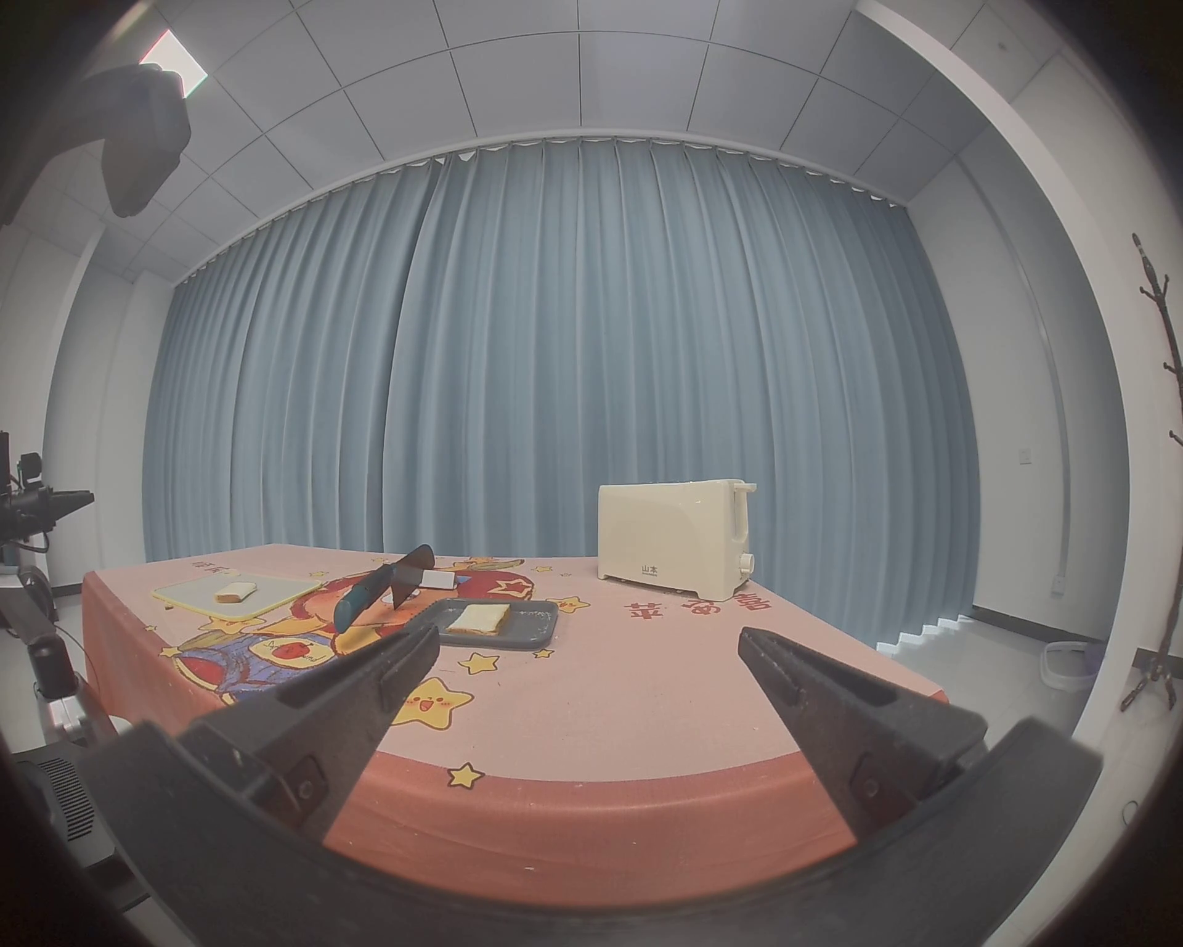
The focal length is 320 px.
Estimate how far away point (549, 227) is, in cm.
129.7
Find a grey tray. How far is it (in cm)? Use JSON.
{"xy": [527, 629], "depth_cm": 32.2}
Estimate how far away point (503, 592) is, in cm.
46.0
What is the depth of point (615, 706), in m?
0.200
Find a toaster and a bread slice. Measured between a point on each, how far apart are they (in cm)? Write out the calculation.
Toaster: at (663, 534), depth ≈ 44.7 cm
Bread slice: at (478, 619), depth ≈ 32.5 cm
Offset across the image ≈ 23.9 cm
Depth offset = 44.7 - 32.5 = 12.2 cm
Straight-line distance = √(offset across the image² + depth offset²) = √(23.9² + 12.2²) = 26.8 cm
